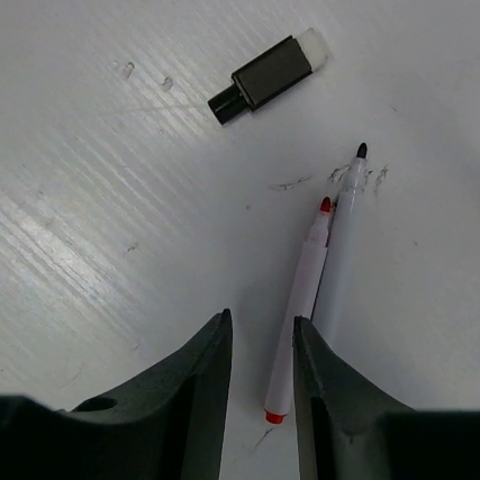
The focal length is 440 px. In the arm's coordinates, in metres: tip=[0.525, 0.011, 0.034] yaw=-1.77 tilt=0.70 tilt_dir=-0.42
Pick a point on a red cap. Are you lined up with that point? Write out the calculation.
Red cap: pixel (273, 418)
Where the gripper would land if it went straight down: (257, 311)
Error right in the picture ~ 0.005 m
Error up in the picture ~ -0.041 m
Picture right, in the arm's axes = (cos(yaw), sin(yaw)) = (cos(-1.77), sin(-1.77)) = (-0.198, -0.980)
Picture up, in the arm's axes = (-sin(yaw), cos(yaw)) = (0.980, -0.198)
Move = error right * picture right + error up * picture up = 0.005 * (-0.198, -0.980) + (-0.041) * (0.980, -0.198) = (-0.041, 0.003) m
Target = tip + move = (0.525, 0.011) + (-0.041, 0.003) = (0.484, 0.014) m
Length of the move = sqrt((-0.041)**2 + 0.003**2) = 0.041 m
Lined up (within 0.02 m)? 0.041 >= 0.02, so no
